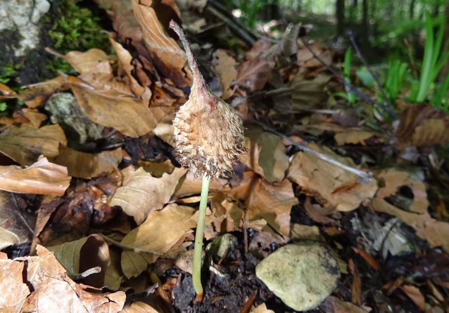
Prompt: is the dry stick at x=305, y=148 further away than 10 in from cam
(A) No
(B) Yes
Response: A

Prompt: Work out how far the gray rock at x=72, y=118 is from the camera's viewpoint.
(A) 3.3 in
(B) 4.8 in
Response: B

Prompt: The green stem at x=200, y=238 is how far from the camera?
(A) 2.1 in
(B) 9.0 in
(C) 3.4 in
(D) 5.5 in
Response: C

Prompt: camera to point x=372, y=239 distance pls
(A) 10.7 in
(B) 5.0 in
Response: B

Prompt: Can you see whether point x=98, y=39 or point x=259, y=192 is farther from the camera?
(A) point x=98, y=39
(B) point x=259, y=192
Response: A

